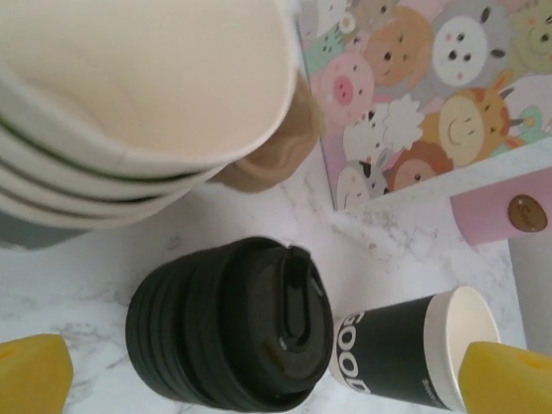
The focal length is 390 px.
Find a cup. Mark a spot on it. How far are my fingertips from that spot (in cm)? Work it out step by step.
Where the fingertips would meet: pixel (266, 358), depth ≈ 9.5 cm
Cup: pixel (401, 350), depth ≈ 26.4 cm
Forward = object depth - fingertip depth = 26.4 - 9.5 = 16.9 cm
Right of the fingertips ≈ 9.4 cm
Down from the fingertips ≈ 4.8 cm
Total distance = sqrt(forward^2 + right^2 + down^2) = sqrt(16.9^2 + 9.4^2 + 4.8^2) = 19.9 cm
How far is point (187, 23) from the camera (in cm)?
12.6
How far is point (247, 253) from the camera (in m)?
0.19
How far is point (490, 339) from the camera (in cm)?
27.8
